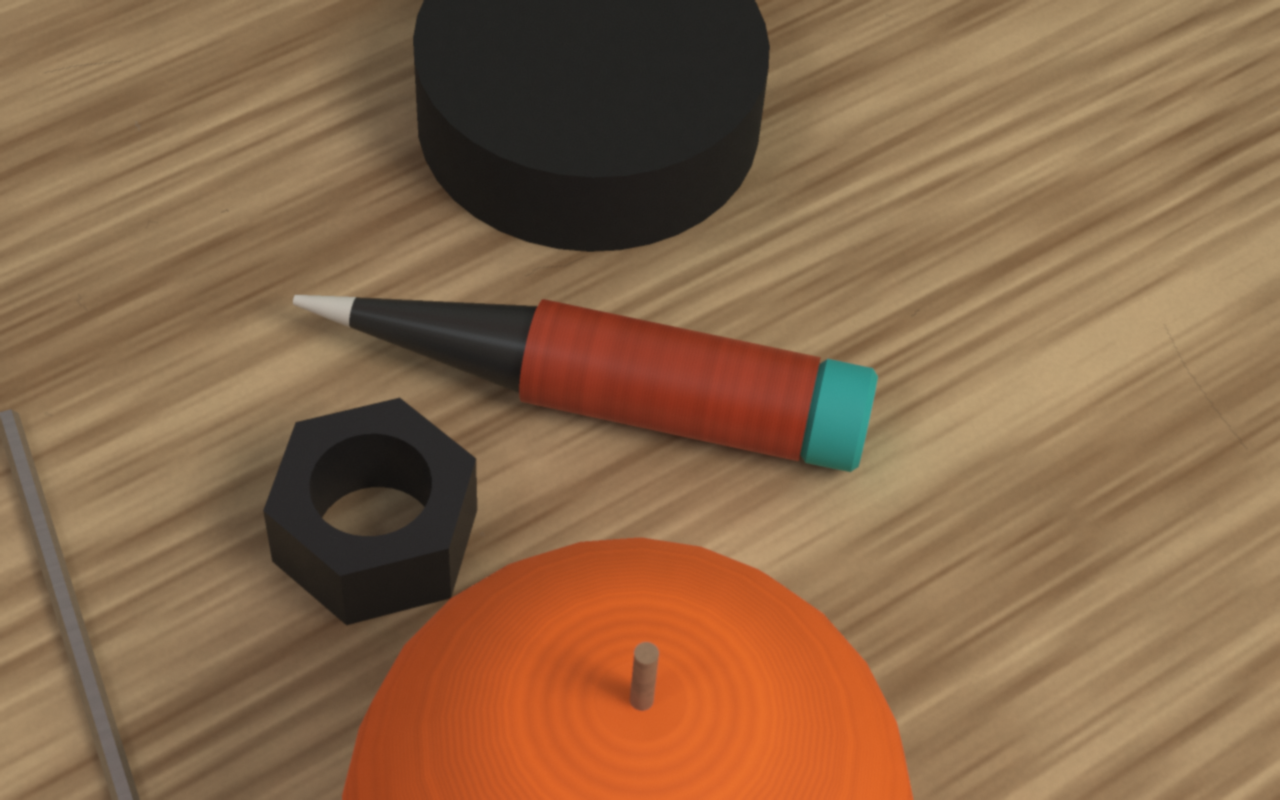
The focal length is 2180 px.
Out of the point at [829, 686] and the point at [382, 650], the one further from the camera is the point at [382, 650].
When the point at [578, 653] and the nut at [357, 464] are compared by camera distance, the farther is the nut at [357, 464].
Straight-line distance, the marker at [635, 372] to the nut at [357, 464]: 4cm.
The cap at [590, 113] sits 33cm from the camera.
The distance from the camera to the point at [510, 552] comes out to 31cm.
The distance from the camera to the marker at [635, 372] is 31cm.
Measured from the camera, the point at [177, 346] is 32cm away.
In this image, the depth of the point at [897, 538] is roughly 31cm.
